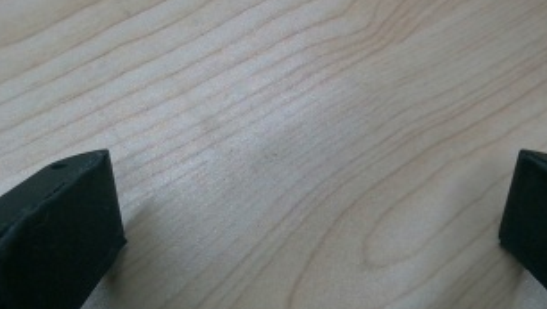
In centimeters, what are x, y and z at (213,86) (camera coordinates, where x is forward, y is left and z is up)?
(11.5, 1.7, 2.0)

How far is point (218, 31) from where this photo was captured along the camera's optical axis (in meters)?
0.124

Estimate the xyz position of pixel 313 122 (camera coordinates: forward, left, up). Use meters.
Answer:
(0.110, -0.011, 0.009)

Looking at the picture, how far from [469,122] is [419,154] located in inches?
0.74

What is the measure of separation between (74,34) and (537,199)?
0.433 feet

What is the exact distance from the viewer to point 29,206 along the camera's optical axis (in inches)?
2.47

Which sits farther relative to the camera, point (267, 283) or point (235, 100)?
point (235, 100)

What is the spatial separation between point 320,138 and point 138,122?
5.1cm

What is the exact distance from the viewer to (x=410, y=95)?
0.113 metres

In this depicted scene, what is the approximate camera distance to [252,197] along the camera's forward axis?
101mm

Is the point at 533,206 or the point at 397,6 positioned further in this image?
the point at 397,6

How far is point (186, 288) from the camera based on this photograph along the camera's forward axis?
9.2 cm

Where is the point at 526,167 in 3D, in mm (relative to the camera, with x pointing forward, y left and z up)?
(76, -51, -3)

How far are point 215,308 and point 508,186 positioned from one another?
0.269 feet

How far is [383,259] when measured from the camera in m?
0.093

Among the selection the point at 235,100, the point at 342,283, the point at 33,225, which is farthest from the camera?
the point at 235,100

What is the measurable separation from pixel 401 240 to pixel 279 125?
0.146 feet

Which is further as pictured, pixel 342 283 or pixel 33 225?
pixel 342 283

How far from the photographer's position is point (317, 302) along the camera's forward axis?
0.089 metres

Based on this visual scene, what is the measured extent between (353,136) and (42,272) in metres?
0.078

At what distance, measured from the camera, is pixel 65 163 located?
8.0 cm

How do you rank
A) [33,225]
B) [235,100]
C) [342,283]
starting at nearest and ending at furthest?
[33,225] → [342,283] → [235,100]

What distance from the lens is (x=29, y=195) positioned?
67 millimetres
